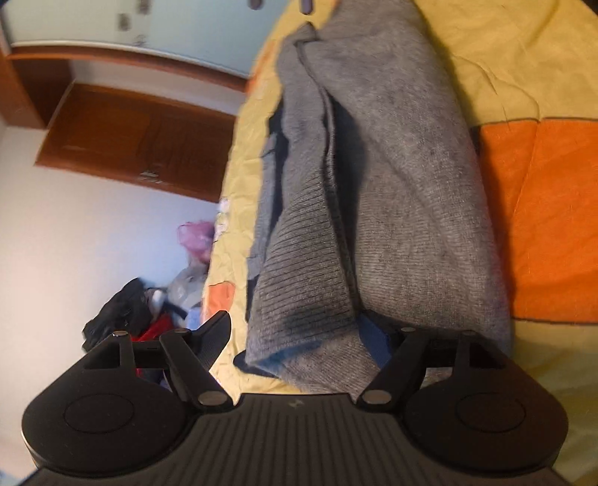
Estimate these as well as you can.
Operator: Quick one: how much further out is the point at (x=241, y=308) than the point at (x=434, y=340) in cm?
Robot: 27.3 cm
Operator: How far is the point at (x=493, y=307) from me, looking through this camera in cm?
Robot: 8.8 cm
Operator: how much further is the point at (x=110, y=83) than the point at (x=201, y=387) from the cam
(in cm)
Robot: 179.8 cm
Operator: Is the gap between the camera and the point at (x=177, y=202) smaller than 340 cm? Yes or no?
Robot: yes
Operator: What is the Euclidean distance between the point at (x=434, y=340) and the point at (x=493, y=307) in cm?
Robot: 2.9 cm
